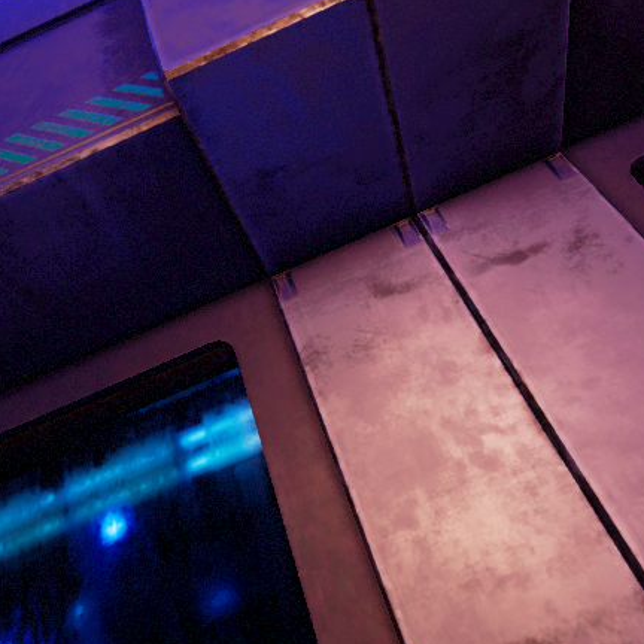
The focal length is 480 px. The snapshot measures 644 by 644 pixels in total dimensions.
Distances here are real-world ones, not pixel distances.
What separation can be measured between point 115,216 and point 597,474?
123 centimetres

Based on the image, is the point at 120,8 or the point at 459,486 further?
the point at 120,8

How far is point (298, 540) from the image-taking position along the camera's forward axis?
1122mm

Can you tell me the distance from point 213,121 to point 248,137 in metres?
0.08

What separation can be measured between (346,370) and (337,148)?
528mm

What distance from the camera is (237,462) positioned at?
4.65ft

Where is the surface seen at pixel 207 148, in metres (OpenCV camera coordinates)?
(-0.25, -0.38, 1.03)

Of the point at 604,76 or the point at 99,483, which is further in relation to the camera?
the point at 99,483

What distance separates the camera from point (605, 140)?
56.1 inches

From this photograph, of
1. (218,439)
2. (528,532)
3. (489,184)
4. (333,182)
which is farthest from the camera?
(218,439)

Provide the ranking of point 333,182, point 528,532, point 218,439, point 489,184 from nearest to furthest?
1. point 528,532
2. point 333,182
3. point 489,184
4. point 218,439

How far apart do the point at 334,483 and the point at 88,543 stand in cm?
80

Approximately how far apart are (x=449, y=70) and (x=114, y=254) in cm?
96

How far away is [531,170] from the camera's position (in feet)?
4.23

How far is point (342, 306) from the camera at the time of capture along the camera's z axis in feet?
4.04

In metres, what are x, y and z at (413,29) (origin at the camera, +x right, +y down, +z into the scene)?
(0.19, -0.61, 0.98)

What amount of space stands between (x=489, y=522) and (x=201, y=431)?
879mm

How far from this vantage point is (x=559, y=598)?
88 centimetres

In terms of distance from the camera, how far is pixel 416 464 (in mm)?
1026

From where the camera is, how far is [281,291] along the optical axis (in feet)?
4.23

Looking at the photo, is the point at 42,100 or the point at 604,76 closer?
the point at 42,100

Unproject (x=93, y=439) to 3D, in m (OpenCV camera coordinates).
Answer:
(-0.75, 0.38, 1.55)

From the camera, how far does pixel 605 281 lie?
111 cm
